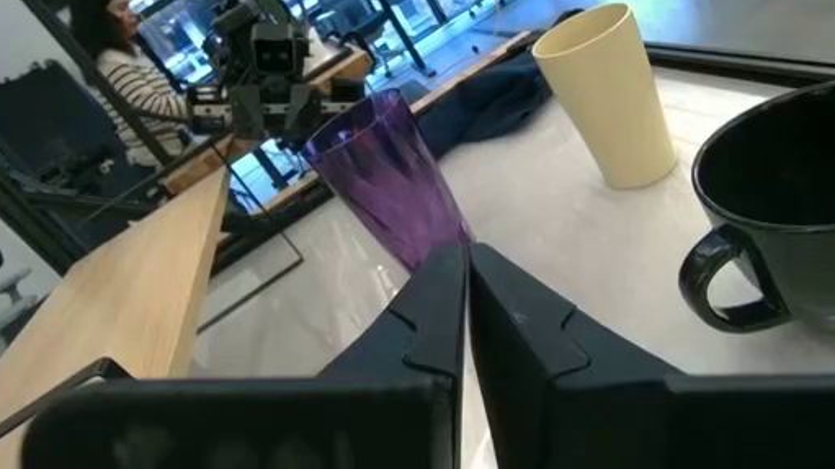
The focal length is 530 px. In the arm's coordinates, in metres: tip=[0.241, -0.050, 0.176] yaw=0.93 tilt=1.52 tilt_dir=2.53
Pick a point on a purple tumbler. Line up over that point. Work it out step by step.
Purple tumbler: pixel (368, 156)
Where the gripper would land: below the picture
Gap right in the picture: about -0.086 m
Gap up in the picture: about 0.258 m
Picture right, in the arm's axes = (cos(yaw), sin(yaw)) = (cos(0.93), sin(0.93)) = (0.598, 0.802)
Picture up, in the arm's axes = (-sin(yaw), cos(yaw)) = (-0.802, 0.598)
Move = gap right * picture right + gap up * picture up = -0.086 * (0.598, 0.802) + 0.258 * (-0.802, 0.598) = (-0.258, 0.085) m
Target = tip + move = (0.241, -0.050) + (-0.258, 0.085) = (-0.017, 0.035) m
Distance to move = sqrt((-0.258)^2 + 0.085^2) = 0.272 m
Lined up already (within 0.02 m)? 0.272 >= 0.02, so no
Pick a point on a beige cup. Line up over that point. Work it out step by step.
Beige cup: pixel (589, 53)
Where the gripper would land: below the picture
Gap right in the picture: about 0.081 m
Gap up in the picture: about 0.284 m
Picture right, in the arm's axes = (cos(yaw), sin(yaw)) = (cos(0.93), sin(0.93)) = (0.598, 0.802)
Picture up, in the arm's axes = (-sin(yaw), cos(yaw)) = (-0.802, 0.598)
Move = gap right * picture right + gap up * picture up = 0.081 * (0.598, 0.802) + 0.284 * (-0.802, 0.598) = (-0.179, 0.235) m
Target = tip + move = (0.241, -0.050) + (-0.179, 0.235) = (0.062, 0.185) m
Distance to move = sqrt((-0.179)^2 + 0.235^2) = 0.295 m
Lined up already (within 0.02 m)? 0.295 >= 0.02, so no
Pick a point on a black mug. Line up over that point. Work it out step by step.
Black mug: pixel (822, 174)
Where the gripper would land: below the picture
Gap right in the picture: about 0.143 m
Gap up in the picture: about 0.156 m
Picture right, in the arm's axes = (cos(yaw), sin(yaw)) = (cos(0.93), sin(0.93)) = (0.598, 0.802)
Picture up, in the arm's axes = (-sin(yaw), cos(yaw)) = (-0.802, 0.598)
Move = gap right * picture right + gap up * picture up = 0.143 * (0.598, 0.802) + 0.156 * (-0.802, 0.598) = (-0.040, 0.208) m
Target = tip + move = (0.241, -0.050) + (-0.040, 0.208) = (0.201, 0.158) m
Distance to move = sqrt((-0.040)^2 + 0.208^2) = 0.212 m
Lined up already (within 0.02 m)? 0.212 >= 0.02, so no
